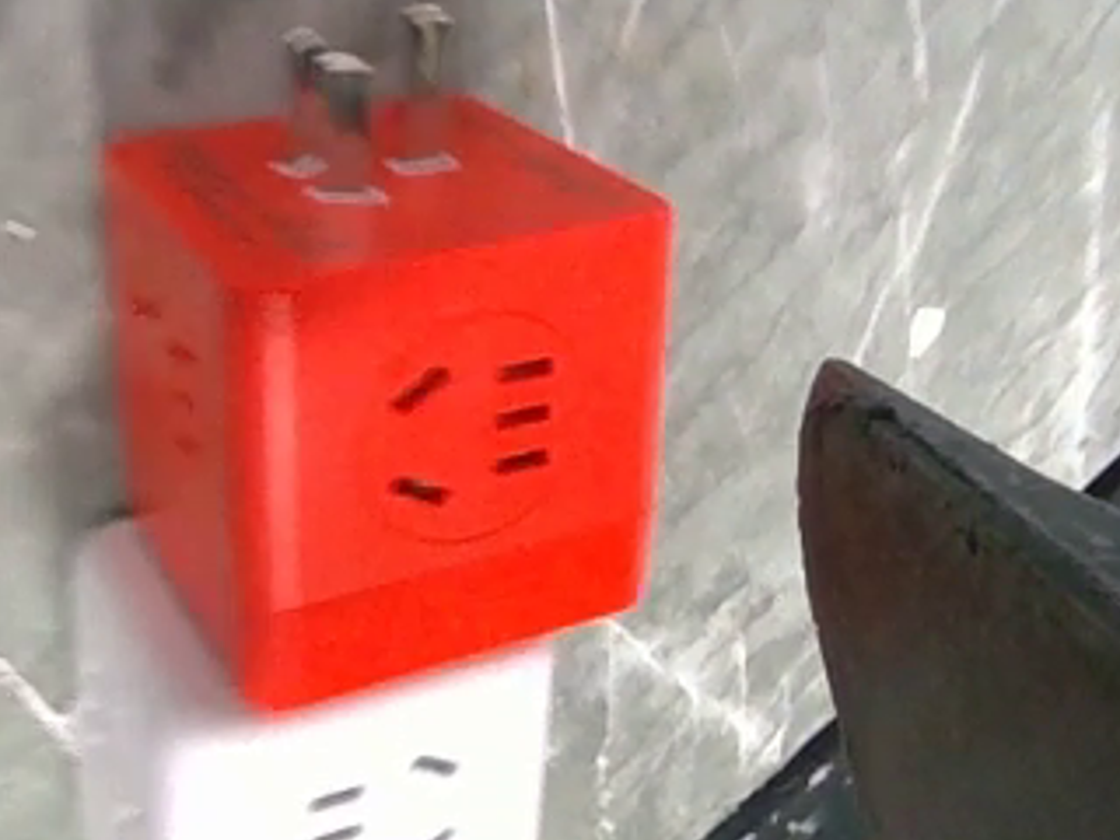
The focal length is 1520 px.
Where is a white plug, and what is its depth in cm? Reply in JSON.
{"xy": [316, 838], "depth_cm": 19.5}
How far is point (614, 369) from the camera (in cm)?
19.2
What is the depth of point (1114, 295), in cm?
32.9
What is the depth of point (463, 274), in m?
0.177
